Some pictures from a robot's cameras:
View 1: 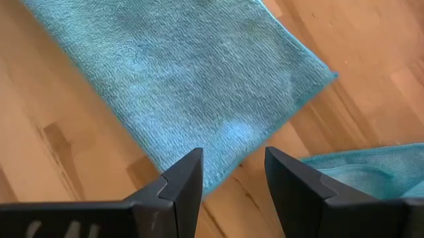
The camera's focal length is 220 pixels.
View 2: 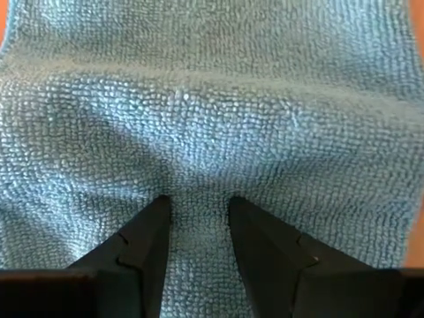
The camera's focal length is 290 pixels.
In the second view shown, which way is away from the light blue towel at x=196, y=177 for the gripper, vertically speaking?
Down

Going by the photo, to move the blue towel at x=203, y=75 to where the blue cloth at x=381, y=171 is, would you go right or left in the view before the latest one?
Right

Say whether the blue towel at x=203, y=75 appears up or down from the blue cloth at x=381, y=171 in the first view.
Up

